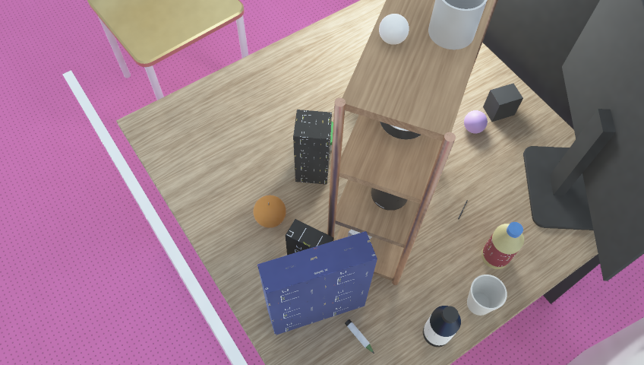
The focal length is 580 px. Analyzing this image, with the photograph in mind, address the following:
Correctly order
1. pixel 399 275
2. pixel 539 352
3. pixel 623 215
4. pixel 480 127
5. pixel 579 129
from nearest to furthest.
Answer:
pixel 623 215 → pixel 399 275 → pixel 579 129 → pixel 480 127 → pixel 539 352

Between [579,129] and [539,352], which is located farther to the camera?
[539,352]

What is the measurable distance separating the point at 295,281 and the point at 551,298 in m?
1.377

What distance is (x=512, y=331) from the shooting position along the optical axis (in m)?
2.023

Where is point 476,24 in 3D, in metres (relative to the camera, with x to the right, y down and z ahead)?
(0.217, -0.221, 0.819)

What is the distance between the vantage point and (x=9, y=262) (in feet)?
6.941

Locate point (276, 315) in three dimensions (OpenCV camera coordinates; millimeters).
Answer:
(-87, 252, 1106)

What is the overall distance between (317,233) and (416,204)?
20.4cm

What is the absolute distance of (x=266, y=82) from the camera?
154.2 centimetres

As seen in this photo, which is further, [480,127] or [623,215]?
[480,127]

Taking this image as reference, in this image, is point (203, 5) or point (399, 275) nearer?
point (399, 275)

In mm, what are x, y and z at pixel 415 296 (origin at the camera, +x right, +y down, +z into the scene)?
(202, 246, 1269)

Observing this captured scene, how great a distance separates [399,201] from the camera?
1106 mm

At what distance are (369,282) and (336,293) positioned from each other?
6.6 centimetres

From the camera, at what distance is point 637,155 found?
1064 mm

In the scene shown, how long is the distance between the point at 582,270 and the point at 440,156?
123.1cm

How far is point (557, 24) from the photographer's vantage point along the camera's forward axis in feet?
4.602

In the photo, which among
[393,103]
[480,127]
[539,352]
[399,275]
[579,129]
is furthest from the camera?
[539,352]

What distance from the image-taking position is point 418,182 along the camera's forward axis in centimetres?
95.7

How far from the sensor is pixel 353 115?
4.905ft

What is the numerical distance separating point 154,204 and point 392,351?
1320 millimetres

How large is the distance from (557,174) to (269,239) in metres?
0.684

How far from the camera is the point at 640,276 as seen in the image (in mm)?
2128
